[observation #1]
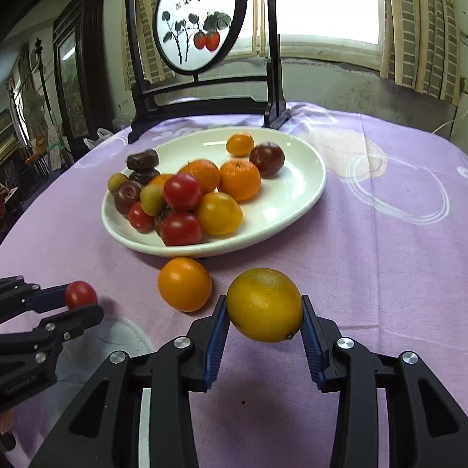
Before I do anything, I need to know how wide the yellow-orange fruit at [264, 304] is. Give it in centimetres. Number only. 3.8
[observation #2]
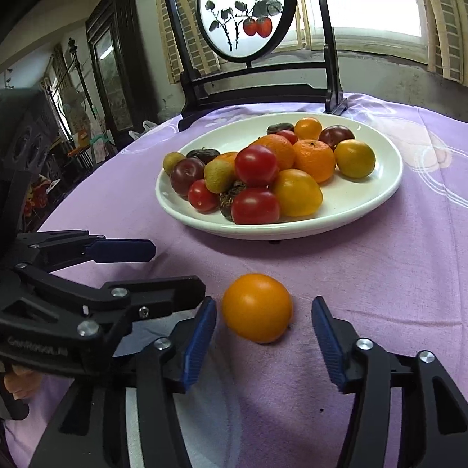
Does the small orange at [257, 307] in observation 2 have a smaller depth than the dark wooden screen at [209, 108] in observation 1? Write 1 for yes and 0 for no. 1
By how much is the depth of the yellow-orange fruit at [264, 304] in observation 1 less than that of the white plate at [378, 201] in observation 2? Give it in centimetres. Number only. 3.3
